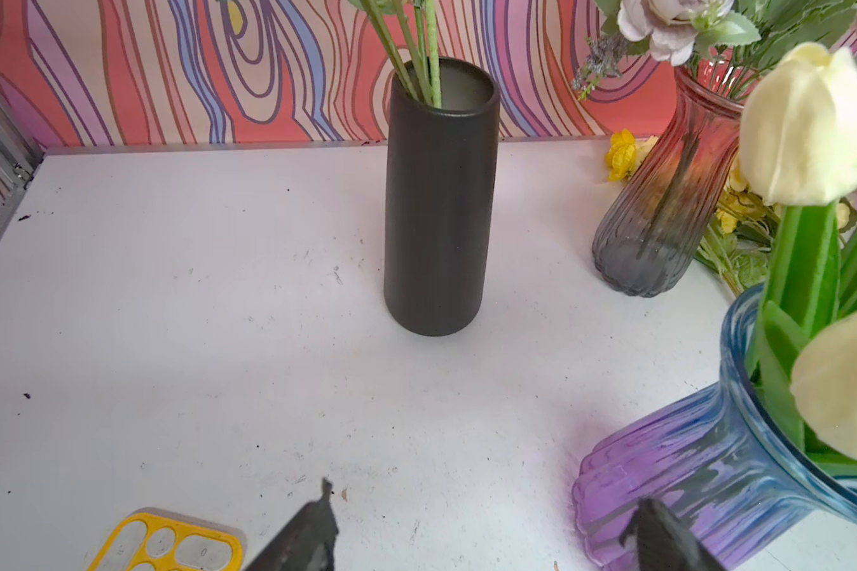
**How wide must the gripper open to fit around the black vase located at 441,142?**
Something like 77 mm.

